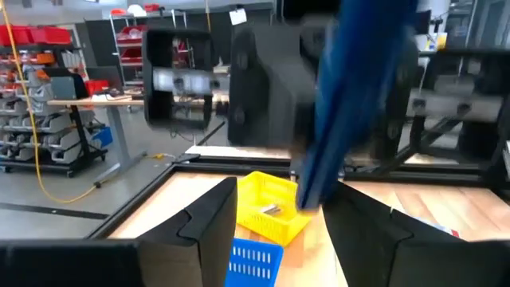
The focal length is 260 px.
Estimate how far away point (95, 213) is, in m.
2.004
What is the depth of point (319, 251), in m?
0.400
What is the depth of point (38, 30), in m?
2.178
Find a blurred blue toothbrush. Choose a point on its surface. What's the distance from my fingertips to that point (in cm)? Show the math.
Where the fingertips would meet: at (280, 191), depth ≈ 11.0 cm
Blurred blue toothbrush: at (346, 104), depth ≈ 5.3 cm
Ahead = object depth − fingertip depth = 5.3 − 11.0 = -5.7 cm
Right of the fingertips ≈ 0.8 cm
Down from the fingertips ≈ -2.8 cm
Distance = √(ahead² + right² + down²) = √((-5.7)² + 0.8² + (-2.8)²) = 6.4 cm
